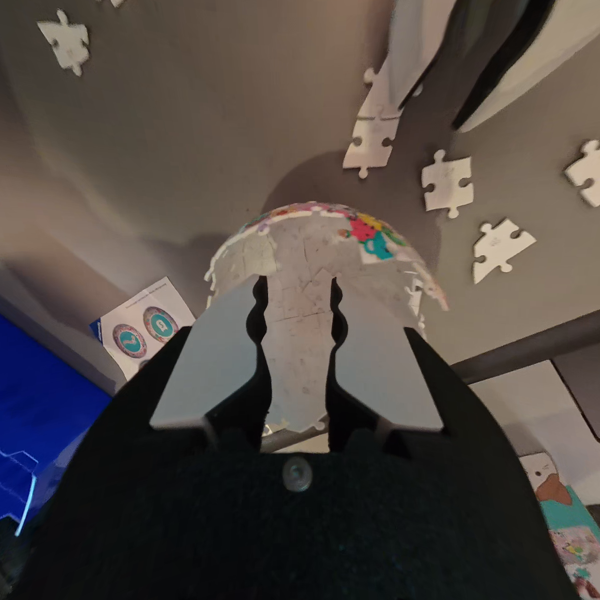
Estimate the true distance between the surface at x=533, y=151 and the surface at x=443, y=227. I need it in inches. 2.3 inches
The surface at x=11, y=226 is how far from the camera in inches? 10.7 inches
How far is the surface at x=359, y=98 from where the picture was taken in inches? 6.2 inches
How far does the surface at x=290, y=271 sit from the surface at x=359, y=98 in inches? 4.7 inches
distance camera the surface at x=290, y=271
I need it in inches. 5.5 inches
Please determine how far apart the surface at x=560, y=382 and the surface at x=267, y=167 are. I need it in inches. 10.7 inches
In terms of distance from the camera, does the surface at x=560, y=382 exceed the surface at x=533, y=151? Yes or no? yes
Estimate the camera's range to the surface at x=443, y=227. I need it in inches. 6.8 inches
